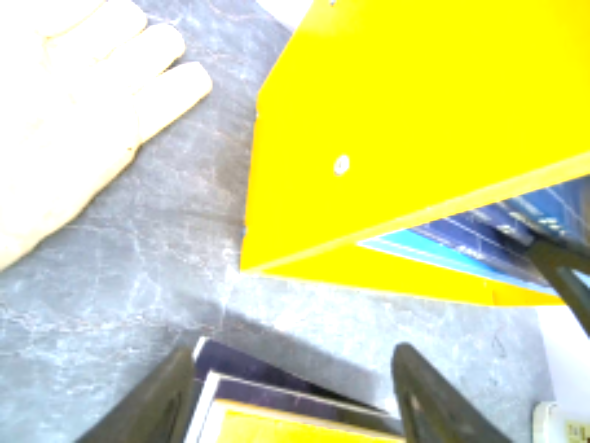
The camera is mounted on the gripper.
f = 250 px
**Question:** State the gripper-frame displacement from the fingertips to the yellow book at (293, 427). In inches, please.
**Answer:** 0.2 to the right, 3.2 down and 0.7 forward

